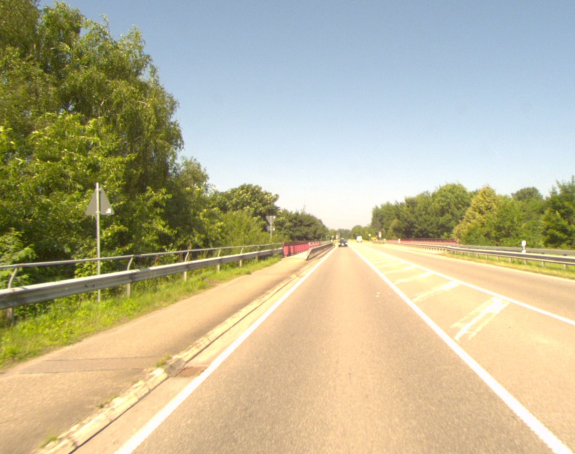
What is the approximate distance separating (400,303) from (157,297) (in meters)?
6.04

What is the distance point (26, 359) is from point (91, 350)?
99 centimetres

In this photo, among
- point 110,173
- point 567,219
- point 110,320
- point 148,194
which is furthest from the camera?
point 567,219

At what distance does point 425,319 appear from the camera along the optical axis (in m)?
8.69

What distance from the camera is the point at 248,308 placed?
10.6 metres

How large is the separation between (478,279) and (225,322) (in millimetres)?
10712

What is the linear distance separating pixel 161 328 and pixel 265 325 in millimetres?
1926

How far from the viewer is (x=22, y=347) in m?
6.97

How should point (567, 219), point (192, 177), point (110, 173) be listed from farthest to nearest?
point (567, 219)
point (192, 177)
point (110, 173)

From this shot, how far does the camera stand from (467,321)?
8.33 metres

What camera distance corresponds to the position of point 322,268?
24.4 metres

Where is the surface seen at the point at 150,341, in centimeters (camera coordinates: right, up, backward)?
(-216, -187, -768)

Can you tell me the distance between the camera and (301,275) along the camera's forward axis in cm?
2021

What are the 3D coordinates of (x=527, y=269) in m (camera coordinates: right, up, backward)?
(10.25, -1.82, -18.08)

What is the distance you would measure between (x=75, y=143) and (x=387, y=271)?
1360cm

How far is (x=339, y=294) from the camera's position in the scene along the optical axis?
13.3m

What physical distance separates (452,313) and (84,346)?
22.8ft

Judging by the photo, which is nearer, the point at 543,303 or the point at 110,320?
the point at 110,320

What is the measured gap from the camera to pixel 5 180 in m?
11.8

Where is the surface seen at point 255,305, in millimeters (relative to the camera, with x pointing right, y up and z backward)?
(-699, -1906, -11116)

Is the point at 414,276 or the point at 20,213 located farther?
the point at 414,276

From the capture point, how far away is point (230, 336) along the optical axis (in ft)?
26.3

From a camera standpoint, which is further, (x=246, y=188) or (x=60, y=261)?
(x=246, y=188)
